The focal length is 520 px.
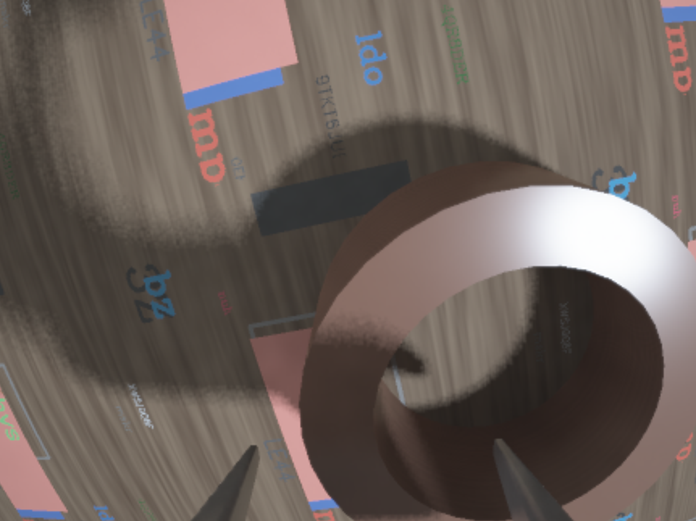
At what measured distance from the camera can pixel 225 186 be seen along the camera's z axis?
151 millimetres

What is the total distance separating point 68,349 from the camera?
0.170 m

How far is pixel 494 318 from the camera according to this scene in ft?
0.530

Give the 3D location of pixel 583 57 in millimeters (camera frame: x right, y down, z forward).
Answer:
(71, -61, 136)

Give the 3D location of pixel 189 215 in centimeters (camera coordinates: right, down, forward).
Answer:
(-4.9, -1.4, 15.4)

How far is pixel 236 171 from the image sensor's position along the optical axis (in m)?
0.150

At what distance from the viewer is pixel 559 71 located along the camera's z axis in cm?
13.8

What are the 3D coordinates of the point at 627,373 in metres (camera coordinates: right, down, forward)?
(0.082, 0.034, 0.135)

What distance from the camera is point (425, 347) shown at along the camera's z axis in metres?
0.165

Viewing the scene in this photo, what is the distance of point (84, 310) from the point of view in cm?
16.5

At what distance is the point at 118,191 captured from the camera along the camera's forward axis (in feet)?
0.501

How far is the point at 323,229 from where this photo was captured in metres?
0.154
